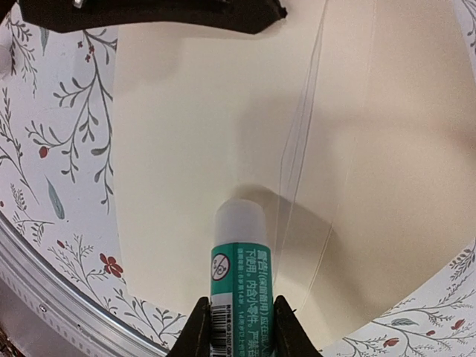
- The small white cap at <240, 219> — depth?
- Measured from the camera, the small white cap at <240, 219> is 93 millimeters away.
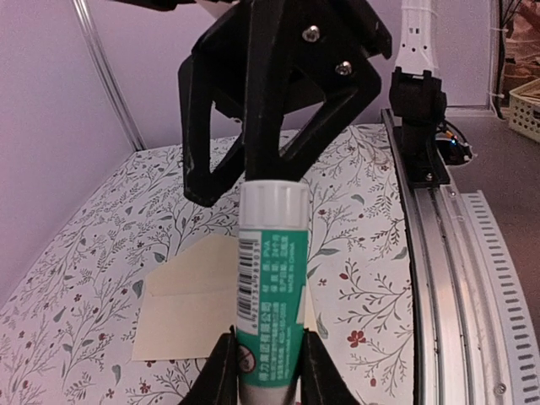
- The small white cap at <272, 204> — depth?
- Measured from the camera, the small white cap at <272, 204> is 82 millimeters away.
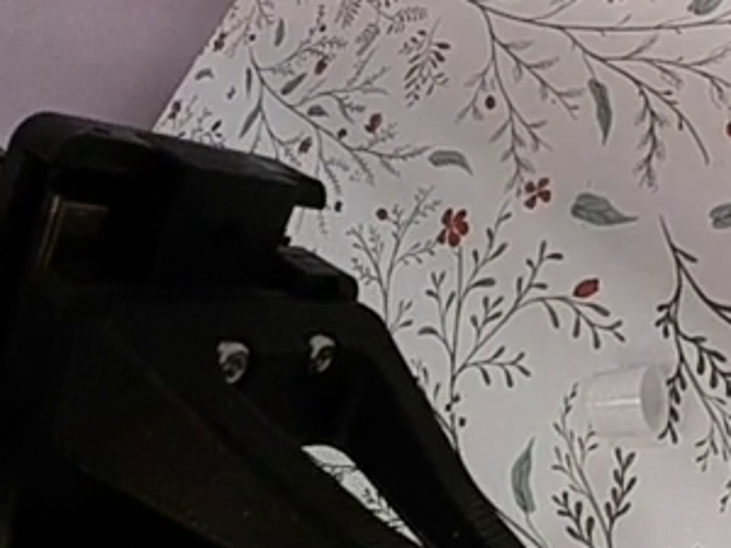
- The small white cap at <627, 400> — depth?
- Measured from the camera, the small white cap at <627, 400> is 279 millimeters away.
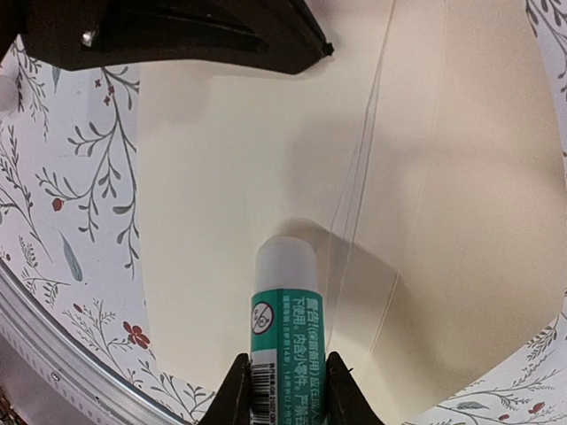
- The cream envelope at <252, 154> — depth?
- Measured from the camera, the cream envelope at <252, 154> is 103 millimeters away.
